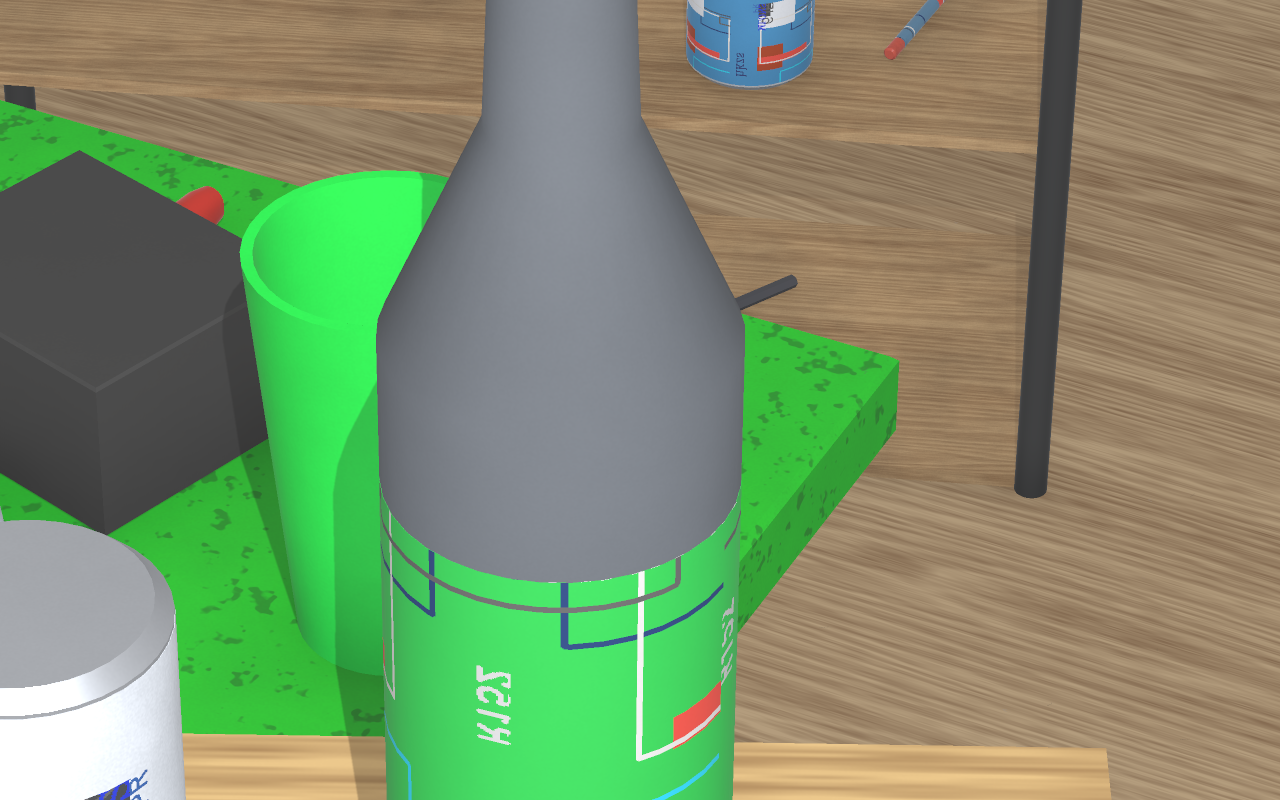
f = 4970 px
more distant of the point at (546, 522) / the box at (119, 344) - The box at (119, 344).
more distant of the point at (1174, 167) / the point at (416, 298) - The point at (1174, 167).
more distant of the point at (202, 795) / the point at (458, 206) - The point at (202, 795).
